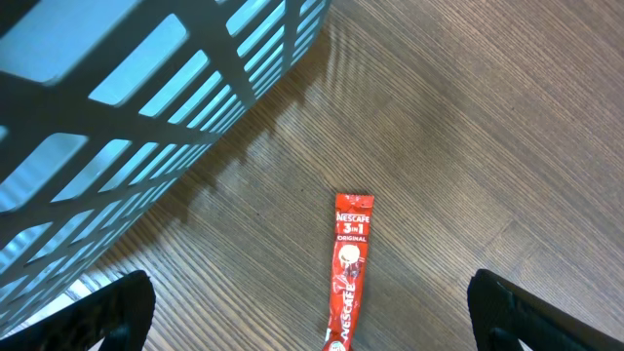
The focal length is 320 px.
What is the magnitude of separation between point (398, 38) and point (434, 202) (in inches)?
6.14

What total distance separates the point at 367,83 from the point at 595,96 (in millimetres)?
223

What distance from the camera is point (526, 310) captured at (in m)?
0.071

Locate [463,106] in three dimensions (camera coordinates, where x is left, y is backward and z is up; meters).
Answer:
(-0.141, -0.296, 0.065)

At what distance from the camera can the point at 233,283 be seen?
287 mm

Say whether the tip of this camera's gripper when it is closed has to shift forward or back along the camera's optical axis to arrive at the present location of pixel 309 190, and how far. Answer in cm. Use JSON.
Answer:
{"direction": "forward", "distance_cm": 19.4}

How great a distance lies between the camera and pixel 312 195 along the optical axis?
0.290 m

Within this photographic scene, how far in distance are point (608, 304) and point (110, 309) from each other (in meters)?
0.417

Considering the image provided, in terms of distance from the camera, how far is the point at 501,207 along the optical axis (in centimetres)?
29.9

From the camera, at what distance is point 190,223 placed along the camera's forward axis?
285 mm

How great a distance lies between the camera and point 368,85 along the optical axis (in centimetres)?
29.1

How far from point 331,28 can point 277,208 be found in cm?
17.1

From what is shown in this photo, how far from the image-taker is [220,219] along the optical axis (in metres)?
0.286

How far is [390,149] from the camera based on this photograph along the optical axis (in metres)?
0.293

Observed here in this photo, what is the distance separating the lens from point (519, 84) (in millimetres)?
298

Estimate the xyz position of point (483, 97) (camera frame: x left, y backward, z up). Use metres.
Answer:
(-0.160, -0.297, 0.075)

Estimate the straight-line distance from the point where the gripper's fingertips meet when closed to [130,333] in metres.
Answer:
0.050

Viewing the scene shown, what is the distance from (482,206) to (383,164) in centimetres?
10.3

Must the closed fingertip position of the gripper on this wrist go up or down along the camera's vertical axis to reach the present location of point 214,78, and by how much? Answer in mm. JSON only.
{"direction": "up", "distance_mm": 72}

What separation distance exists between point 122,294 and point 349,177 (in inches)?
8.97

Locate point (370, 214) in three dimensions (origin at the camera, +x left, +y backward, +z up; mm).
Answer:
(-52, -287, -34)

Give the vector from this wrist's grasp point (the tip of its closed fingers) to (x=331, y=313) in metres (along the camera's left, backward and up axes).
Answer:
(-0.017, -0.185, -0.088)
